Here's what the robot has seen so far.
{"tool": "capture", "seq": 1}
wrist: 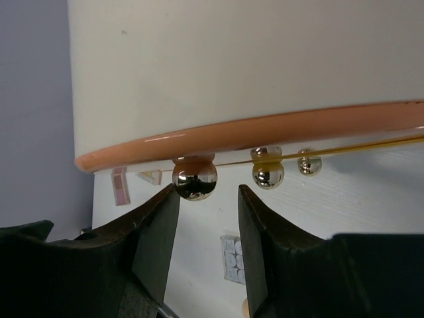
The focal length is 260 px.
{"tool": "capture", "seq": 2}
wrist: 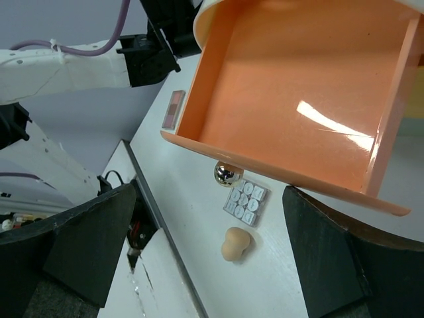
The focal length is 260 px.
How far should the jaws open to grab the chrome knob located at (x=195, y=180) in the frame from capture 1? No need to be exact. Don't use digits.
two centimetres
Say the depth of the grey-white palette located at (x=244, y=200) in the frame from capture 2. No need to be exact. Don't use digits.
forty-two centimetres
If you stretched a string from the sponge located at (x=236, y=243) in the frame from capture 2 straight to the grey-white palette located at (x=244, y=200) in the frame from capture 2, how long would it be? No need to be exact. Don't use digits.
seven centimetres
